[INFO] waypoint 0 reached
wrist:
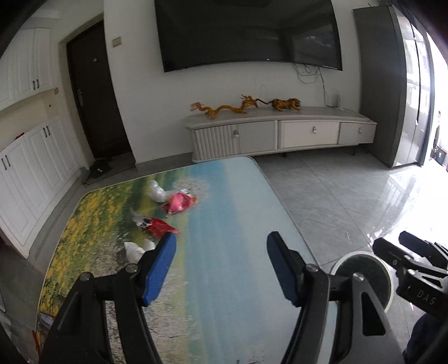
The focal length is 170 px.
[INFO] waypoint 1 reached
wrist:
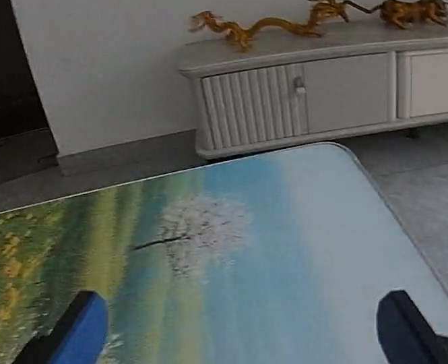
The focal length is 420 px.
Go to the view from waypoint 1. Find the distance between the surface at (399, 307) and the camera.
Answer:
9.5 centimeters.
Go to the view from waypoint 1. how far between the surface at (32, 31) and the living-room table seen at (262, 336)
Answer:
142.6 centimeters.
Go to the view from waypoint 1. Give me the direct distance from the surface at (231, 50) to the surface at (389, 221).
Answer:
94.4 centimeters.
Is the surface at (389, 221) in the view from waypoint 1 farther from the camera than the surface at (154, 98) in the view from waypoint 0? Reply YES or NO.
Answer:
NO.
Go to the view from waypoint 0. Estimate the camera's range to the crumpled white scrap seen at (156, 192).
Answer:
35.9 centimeters.
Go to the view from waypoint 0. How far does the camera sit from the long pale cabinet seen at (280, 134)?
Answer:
117.1 centimeters.
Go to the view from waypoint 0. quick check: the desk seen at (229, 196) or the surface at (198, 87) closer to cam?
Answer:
The desk seen at (229, 196).
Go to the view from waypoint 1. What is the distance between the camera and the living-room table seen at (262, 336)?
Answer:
28.8 centimeters.
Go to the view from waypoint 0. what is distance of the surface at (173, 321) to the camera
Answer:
17.1 centimeters.
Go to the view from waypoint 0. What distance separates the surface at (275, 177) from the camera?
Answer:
118.8 centimeters.
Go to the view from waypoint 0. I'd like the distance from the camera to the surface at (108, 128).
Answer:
175.9 centimeters.
